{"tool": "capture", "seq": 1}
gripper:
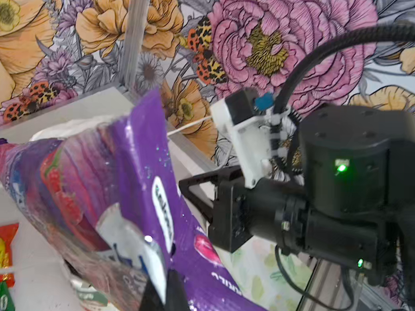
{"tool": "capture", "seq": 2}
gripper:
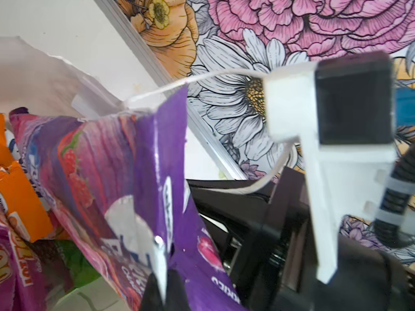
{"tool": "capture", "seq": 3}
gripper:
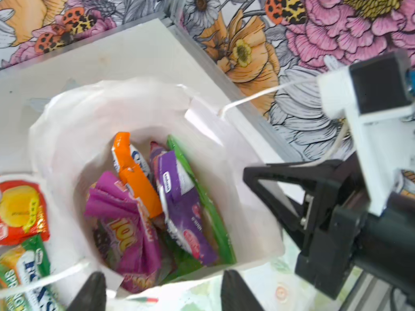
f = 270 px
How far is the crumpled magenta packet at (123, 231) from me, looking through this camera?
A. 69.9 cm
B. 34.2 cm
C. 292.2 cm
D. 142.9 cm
B

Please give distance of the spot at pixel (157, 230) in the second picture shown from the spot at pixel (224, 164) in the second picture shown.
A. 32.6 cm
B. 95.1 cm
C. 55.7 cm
C

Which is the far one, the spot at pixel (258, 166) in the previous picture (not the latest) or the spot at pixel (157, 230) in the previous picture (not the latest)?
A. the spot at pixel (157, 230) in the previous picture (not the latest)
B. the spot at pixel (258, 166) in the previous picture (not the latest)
B

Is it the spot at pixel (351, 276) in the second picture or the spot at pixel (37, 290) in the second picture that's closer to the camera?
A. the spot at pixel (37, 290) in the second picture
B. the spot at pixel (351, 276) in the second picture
B

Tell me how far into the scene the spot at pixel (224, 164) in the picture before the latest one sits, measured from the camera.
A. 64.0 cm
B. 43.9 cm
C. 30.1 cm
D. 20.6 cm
A

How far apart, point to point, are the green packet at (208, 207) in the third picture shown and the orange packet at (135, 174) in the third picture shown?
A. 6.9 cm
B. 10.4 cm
B

